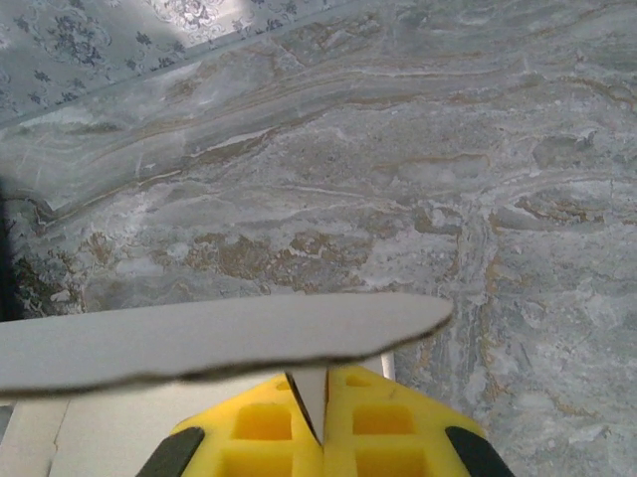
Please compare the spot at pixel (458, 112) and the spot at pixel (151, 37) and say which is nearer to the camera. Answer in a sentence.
The spot at pixel (458, 112) is closer to the camera.

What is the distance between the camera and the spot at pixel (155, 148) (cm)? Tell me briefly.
About 31.2 cm from the camera.

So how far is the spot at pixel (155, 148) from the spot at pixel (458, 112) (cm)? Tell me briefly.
Around 23.1 cm.

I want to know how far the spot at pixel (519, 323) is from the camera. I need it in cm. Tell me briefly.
Close to 18.6 cm.

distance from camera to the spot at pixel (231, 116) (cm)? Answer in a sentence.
The depth is 30.5 cm.

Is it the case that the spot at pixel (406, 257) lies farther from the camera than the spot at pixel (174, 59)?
no

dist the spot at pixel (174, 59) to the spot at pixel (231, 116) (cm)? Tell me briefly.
Roughly 12.7 cm.

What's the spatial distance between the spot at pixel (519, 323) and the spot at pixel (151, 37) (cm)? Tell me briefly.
Looks like 38.7 cm.

